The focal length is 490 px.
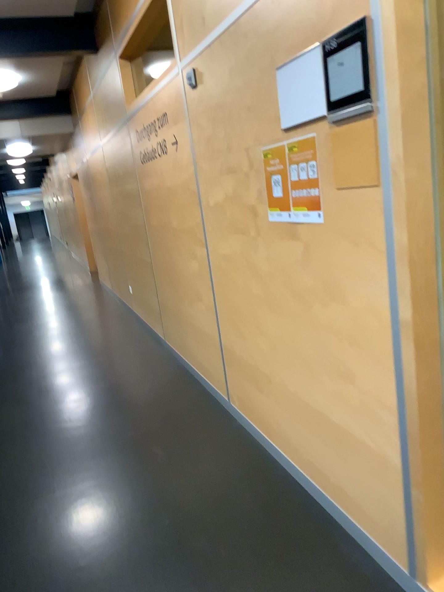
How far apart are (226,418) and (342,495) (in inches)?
47.1

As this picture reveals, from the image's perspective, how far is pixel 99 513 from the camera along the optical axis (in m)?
2.29

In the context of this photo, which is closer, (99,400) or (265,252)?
(265,252)

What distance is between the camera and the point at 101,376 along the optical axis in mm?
4098

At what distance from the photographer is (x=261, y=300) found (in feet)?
7.61

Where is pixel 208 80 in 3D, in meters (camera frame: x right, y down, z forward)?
(-0.06, -1.02, 2.40)

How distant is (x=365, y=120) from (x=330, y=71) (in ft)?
0.67

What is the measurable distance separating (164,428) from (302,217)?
1.81 m

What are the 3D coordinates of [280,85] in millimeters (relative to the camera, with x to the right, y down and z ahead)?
(210, -727, 1749)

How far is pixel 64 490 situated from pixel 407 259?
2080 mm

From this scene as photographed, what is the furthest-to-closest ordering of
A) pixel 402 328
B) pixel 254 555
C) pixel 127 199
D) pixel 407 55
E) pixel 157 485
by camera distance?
pixel 127 199 → pixel 157 485 → pixel 254 555 → pixel 402 328 → pixel 407 55

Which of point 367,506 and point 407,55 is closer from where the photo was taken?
point 407,55

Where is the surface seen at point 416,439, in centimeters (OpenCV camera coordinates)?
(58, 44, 146)

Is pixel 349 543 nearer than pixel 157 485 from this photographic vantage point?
Yes

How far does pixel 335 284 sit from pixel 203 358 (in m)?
1.88

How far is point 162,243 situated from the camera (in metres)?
3.90

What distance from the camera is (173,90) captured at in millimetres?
2947

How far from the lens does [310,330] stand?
6.36ft

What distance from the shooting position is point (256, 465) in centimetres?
252

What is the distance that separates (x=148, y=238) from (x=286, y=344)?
2.52m

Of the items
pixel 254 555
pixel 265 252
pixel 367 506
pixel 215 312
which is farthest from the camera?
pixel 215 312

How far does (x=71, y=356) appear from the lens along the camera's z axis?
187 inches

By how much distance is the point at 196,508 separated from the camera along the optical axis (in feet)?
7.31
